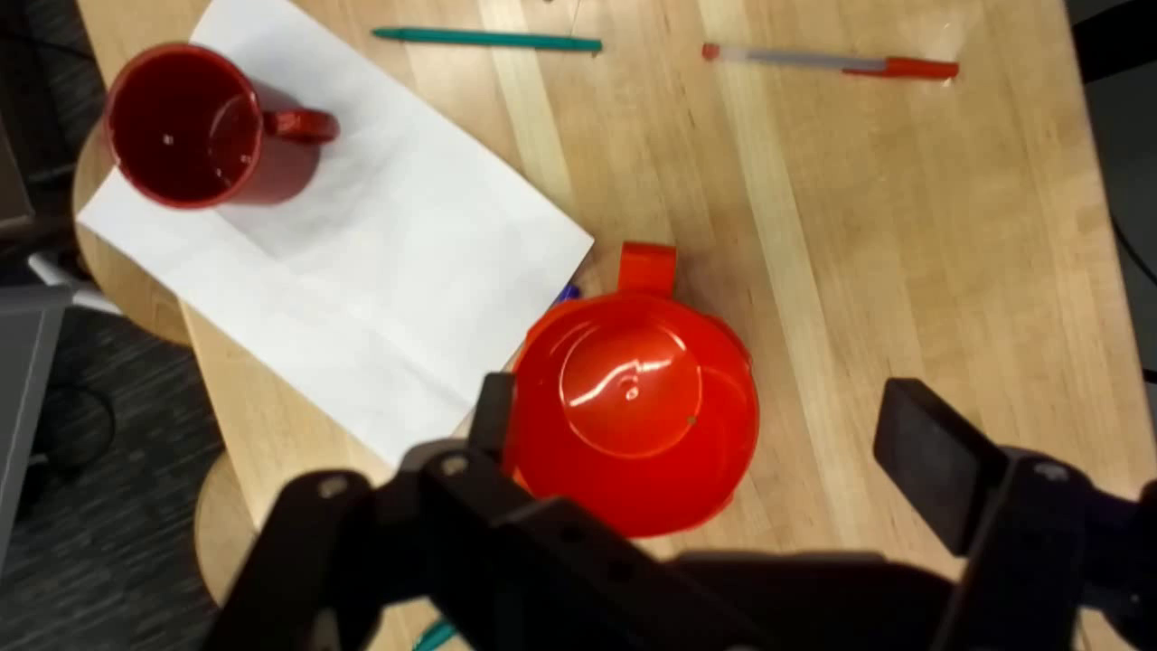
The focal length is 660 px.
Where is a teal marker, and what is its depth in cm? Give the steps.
Location: (419, 34)
Endpoints: (371, 32), (601, 45)
Size in pixels = √((601 − 371)² + (45 − 32)²) = 230 px
True size ≈ 14.8 cm
Distance from the camera = focal length × true size / size in pixels = 660 × 14.8 / 230 = 42.5 cm
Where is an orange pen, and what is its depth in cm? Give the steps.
Location: (898, 66)
Endpoints: (702, 53), (958, 71)
Size in pixels = √((958 − 702)² + (71 − 53)²) = 257 px
True size ≈ 15.1 cm
Distance from the camera = focal length × true size / size in pixels = 660 × 15.1 / 257 = 38.8 cm
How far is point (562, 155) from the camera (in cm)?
42.8
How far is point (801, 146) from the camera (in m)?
0.41
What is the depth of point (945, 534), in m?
0.13
